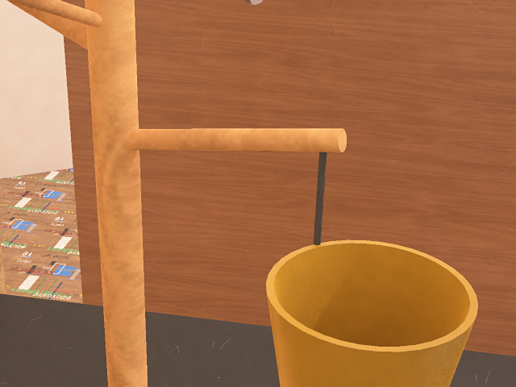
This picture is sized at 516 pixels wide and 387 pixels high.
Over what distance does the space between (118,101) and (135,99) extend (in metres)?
0.010

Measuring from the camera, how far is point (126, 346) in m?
0.409

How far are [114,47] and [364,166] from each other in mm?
493

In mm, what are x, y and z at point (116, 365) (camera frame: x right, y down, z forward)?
(-75, 91, 414)

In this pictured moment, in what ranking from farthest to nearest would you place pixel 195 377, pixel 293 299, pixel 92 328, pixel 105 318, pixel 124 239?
1. pixel 92 328
2. pixel 195 377
3. pixel 105 318
4. pixel 124 239
5. pixel 293 299

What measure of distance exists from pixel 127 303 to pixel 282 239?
1.526 feet

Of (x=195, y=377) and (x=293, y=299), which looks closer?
(x=293, y=299)

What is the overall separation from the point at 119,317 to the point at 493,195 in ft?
1.651

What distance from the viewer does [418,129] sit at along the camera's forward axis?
0.779 metres

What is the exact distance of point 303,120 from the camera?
31.31 inches

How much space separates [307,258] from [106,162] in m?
0.105

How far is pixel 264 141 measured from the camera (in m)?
0.331

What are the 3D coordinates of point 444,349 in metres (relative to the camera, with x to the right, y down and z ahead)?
(0.067, 0.056, 0.281)

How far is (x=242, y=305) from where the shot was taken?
897 millimetres

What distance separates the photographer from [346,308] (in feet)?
1.158

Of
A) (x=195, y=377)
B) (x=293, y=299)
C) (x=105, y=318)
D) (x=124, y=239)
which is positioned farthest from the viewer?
(x=195, y=377)

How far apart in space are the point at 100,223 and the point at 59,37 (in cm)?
289.7

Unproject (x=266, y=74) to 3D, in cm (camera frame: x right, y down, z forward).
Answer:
(0.8, -11.9, 78.2)

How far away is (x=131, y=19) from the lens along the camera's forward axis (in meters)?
0.345

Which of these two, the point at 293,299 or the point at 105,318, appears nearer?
the point at 293,299

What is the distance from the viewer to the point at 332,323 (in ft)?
1.160

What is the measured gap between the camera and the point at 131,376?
0.417 m
